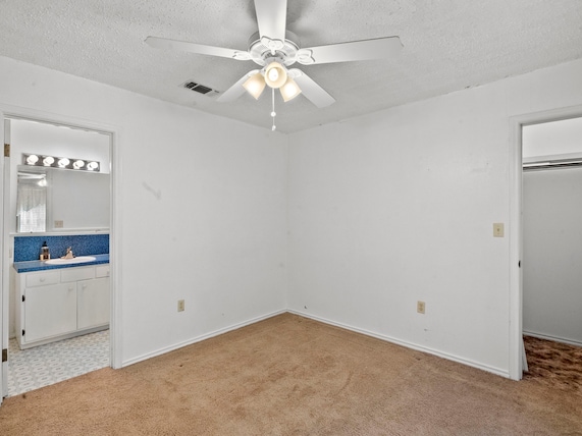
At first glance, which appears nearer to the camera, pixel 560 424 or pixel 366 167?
pixel 560 424

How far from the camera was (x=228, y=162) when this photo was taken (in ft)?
11.8

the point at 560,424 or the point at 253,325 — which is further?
the point at 253,325

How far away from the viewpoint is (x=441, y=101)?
9.76 feet

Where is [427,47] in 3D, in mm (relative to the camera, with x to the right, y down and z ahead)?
(856, -1073, 2107)

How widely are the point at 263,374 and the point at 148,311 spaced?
3.80 ft

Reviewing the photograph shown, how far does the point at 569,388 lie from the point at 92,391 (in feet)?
11.2

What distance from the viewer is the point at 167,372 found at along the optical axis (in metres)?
2.60

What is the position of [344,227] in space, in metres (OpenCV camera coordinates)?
(0.59, 0.11, 3.71)

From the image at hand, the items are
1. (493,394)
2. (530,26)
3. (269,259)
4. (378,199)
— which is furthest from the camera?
(269,259)

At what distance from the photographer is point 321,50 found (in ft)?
5.32

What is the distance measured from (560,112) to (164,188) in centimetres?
318

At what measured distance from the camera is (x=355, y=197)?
3605 mm

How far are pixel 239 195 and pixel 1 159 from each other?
2.08m

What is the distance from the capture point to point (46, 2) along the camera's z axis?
5.20 ft

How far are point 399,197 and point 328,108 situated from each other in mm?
1112

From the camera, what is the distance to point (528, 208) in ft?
11.8

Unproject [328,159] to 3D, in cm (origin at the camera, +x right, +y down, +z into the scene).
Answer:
(43, -68, 384)

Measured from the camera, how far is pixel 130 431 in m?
1.89

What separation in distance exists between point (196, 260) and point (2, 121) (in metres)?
1.84

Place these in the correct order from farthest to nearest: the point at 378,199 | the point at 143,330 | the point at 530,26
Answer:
the point at 378,199 > the point at 143,330 > the point at 530,26

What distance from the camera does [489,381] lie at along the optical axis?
2.54m

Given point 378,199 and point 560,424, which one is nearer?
point 560,424
